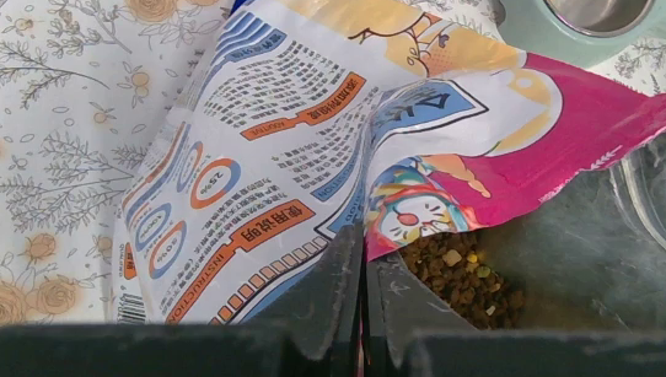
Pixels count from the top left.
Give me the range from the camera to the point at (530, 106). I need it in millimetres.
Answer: Approx. 161 mm
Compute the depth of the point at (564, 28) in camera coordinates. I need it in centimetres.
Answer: Approx. 41.9 cm
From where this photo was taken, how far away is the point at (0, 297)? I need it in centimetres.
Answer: Approx. 41.3 cm
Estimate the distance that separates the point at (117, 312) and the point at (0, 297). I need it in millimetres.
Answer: Approx. 84 mm
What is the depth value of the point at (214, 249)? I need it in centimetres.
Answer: Approx. 18.5 cm
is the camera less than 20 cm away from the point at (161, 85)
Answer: Nope
